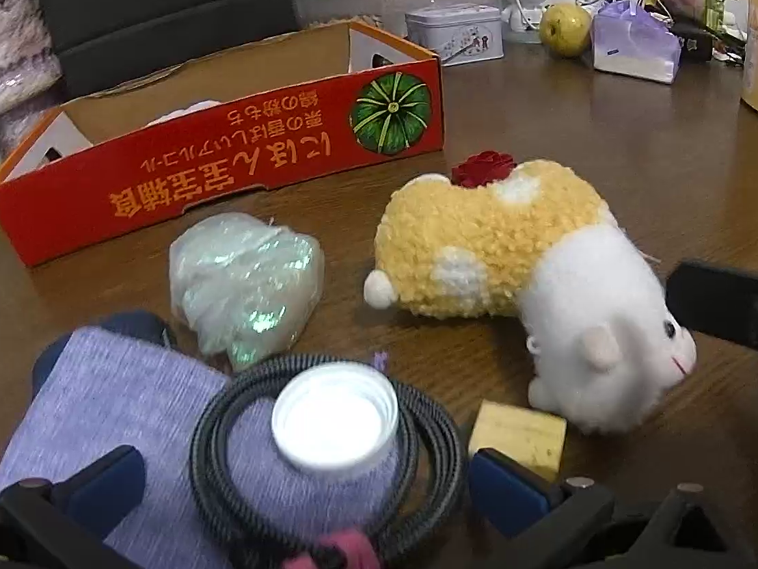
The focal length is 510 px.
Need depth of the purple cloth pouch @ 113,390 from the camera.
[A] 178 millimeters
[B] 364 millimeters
A
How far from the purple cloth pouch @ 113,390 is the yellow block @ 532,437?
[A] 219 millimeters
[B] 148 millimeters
B
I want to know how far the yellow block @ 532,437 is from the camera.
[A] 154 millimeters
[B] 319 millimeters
A
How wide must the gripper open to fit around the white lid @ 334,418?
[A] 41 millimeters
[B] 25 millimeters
A
